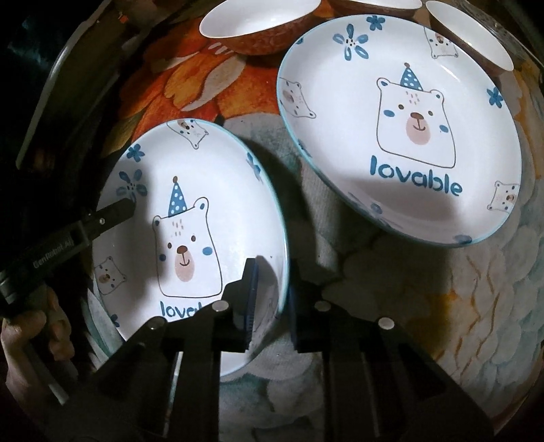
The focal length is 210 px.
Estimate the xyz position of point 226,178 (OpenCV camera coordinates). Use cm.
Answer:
(-2.8, -2.5, 13.7)

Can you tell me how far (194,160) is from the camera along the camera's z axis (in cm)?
14.7

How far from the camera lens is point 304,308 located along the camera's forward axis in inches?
3.01

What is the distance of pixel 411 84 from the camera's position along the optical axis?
4.39 inches

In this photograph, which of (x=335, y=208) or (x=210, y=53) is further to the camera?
(x=210, y=53)

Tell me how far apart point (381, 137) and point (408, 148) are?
0.78 inches

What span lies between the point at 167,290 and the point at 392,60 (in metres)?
0.271

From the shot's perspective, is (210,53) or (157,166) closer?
(157,166)

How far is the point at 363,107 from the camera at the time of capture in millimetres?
122

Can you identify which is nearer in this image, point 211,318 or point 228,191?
point 211,318

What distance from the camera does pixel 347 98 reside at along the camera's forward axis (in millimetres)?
125

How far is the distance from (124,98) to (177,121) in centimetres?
22.3

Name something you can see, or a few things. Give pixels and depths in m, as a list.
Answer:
- white bear plate (190,221): 0.148 m
- black bar (112,214): 0.139 m

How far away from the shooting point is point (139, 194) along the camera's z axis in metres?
0.166

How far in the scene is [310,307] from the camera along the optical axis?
0.251 ft

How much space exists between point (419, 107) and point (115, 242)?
0.284m

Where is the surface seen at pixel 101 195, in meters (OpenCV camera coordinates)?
(-0.154, -0.019, 0.146)

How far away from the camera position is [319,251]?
0.128 meters
